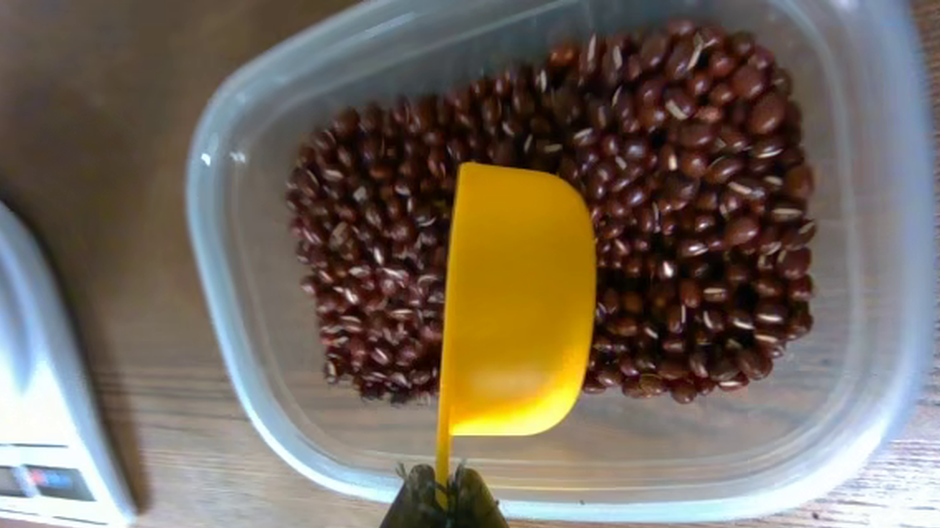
What translation, sideways and vertical only, points the jaws at the scoop at (520, 278), in centimeters? A rough figure will do.
1 cm to the right, then 3 cm up
Along the gripper's pointing direction, how far is the fingertip plane from the scale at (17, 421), in centimeters? A rough figure will do.
Around 18 cm
Tell me if the scale is further right than the fingers.
Nope
how far forward along the tool axis is the scoop at (520, 278) relative to the finger tips
In centimeters, please. A rough figure will do.
Around 2 cm
